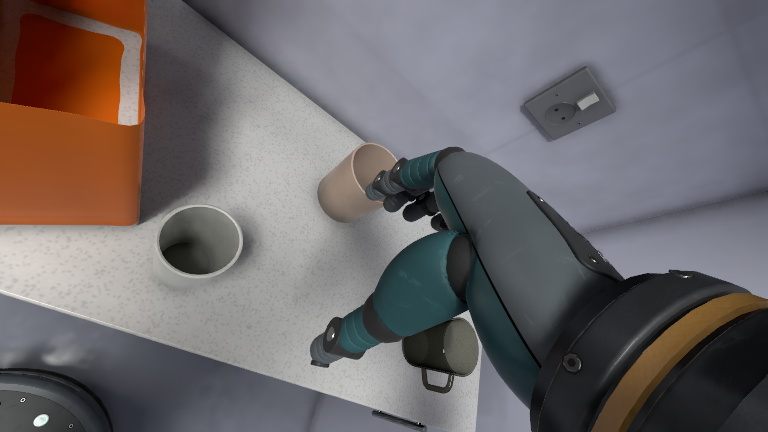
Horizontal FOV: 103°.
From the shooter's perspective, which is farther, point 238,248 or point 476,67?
point 476,67

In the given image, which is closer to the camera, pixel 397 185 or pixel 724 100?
pixel 397 185

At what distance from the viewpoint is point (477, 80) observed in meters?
0.44

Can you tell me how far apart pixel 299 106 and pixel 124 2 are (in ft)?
0.78

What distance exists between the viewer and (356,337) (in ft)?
0.44

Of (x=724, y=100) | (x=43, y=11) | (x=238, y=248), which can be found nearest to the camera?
(x=238, y=248)

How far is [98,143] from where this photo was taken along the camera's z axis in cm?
18.6

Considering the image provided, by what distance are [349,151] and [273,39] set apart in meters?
0.21

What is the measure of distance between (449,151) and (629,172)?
52.6cm

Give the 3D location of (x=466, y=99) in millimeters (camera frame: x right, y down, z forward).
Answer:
(127, -179, 471)

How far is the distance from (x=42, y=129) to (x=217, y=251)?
0.20 meters

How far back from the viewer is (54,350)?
2.508 feet

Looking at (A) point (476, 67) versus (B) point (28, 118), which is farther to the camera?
(A) point (476, 67)

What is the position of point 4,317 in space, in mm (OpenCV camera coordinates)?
(-906, 242, 732)

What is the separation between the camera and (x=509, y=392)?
61.1cm

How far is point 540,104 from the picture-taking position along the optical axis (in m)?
0.44

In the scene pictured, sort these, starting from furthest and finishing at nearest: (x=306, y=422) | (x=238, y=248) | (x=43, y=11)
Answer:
(x=306, y=422), (x=43, y=11), (x=238, y=248)

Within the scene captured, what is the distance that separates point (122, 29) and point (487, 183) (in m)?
0.52

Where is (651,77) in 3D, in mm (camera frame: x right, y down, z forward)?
(333, -173, 382)

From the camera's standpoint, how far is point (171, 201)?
1.205ft

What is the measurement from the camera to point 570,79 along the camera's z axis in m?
0.40

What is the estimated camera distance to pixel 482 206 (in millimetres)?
100

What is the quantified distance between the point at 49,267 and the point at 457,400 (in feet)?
1.93
